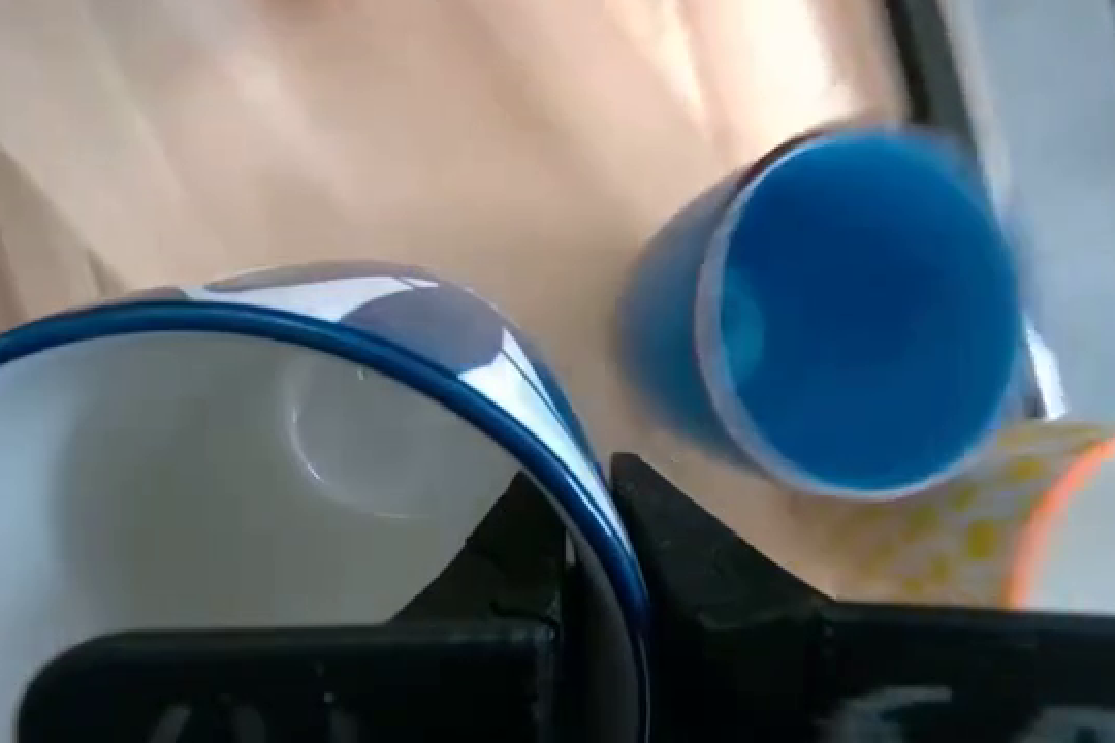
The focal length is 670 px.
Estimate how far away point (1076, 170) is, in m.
0.327
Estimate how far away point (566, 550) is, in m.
0.074
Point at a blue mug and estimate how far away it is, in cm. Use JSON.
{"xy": [893, 296], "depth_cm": 18.3}
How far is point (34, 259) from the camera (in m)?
0.258
